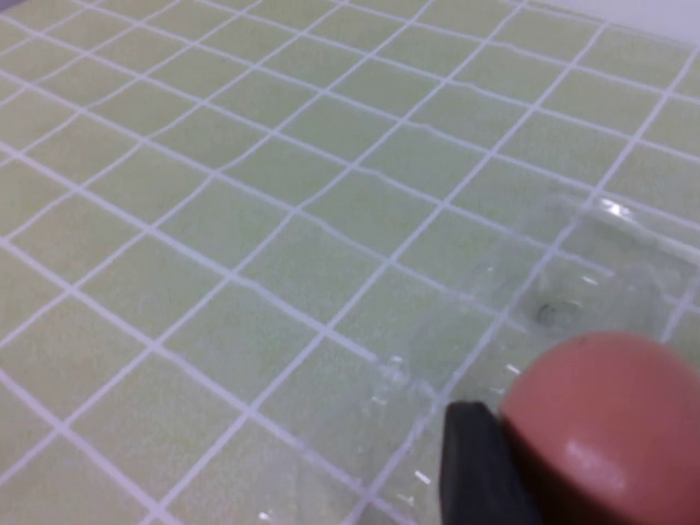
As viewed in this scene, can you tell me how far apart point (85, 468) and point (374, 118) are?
0.630 ft

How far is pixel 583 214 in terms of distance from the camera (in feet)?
0.865

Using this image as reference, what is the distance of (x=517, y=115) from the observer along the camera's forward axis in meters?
0.305

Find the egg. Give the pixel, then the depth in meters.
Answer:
(607, 421), 0.102 meters

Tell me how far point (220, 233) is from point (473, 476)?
0.197 metres

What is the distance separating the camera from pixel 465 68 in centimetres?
32.9

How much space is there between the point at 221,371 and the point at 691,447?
158mm

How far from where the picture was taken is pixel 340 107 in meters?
0.314

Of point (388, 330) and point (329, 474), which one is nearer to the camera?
point (329, 474)

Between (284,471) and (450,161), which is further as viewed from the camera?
(450,161)

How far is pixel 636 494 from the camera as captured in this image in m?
0.096

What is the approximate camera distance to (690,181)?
0.272m

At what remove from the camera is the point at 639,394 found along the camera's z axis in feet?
0.339

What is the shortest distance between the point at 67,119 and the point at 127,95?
0.030 meters

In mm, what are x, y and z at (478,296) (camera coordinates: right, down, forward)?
(47, 7, 240)

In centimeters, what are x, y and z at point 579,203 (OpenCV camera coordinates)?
(9.3, -2.9, 26.8)

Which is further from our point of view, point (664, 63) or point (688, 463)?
point (664, 63)

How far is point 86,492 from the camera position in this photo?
0.200 m
